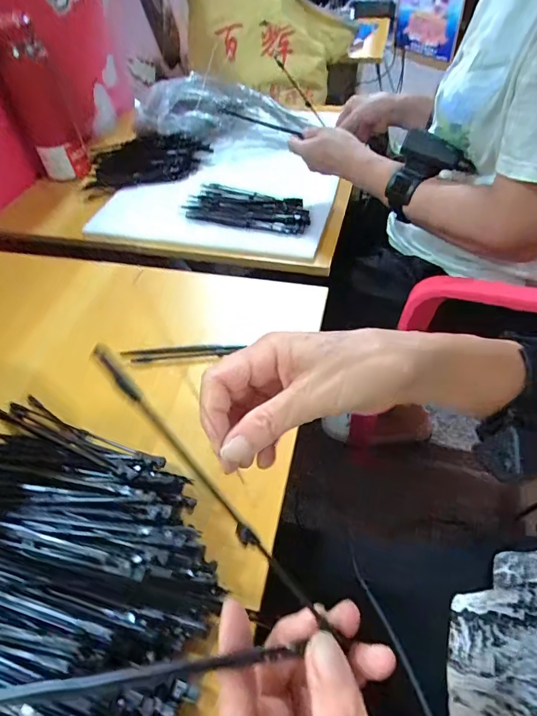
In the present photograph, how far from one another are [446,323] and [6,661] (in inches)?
23.37

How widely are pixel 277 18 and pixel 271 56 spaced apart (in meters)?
0.072

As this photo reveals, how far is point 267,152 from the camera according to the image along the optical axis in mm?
816

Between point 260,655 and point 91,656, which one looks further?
point 91,656

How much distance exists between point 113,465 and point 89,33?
930 mm

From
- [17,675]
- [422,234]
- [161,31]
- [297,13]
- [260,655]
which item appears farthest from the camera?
[161,31]

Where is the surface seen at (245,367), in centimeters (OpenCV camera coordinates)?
(-1.4, 0.5, 24.1)

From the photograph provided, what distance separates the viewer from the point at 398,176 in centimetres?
52.7

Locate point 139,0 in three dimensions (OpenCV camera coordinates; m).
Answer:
(-0.301, -0.833, 0.965)

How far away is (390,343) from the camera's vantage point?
23.5cm

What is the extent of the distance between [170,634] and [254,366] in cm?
17.4

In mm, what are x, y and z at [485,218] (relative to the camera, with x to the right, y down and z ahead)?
(237, -152, 451)

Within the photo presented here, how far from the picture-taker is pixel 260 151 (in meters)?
0.818

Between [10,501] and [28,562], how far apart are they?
0.053 metres

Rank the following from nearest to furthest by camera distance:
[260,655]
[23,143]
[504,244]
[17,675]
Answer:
[260,655], [17,675], [504,244], [23,143]

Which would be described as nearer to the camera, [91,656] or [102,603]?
[91,656]

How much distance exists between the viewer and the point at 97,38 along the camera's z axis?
85.5cm

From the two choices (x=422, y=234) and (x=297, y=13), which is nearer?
(x=422, y=234)

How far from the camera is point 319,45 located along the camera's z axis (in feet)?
3.262

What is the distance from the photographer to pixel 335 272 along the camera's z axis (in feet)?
2.028

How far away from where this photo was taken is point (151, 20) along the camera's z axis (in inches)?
41.03

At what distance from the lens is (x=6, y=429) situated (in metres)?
0.376

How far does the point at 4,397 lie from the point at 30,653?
23.9 cm
